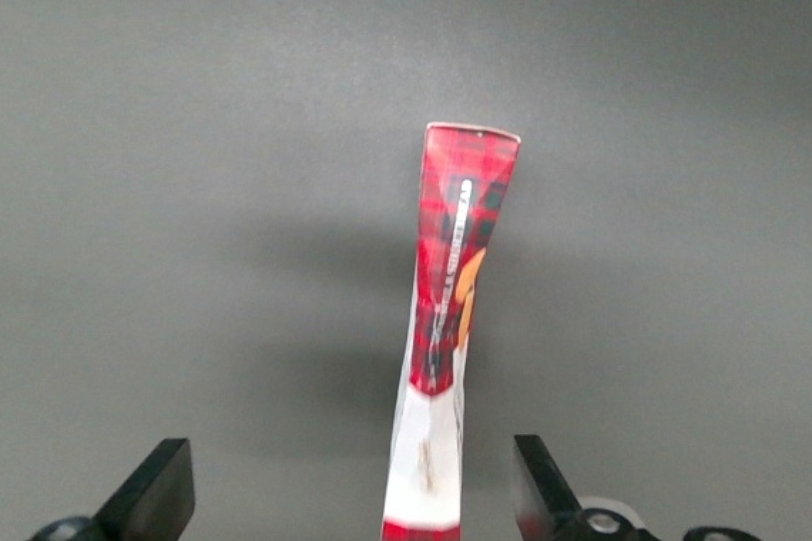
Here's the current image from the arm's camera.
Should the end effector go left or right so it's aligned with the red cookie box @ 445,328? right
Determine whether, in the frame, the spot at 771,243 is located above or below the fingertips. above
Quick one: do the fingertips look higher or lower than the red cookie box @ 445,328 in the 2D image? lower
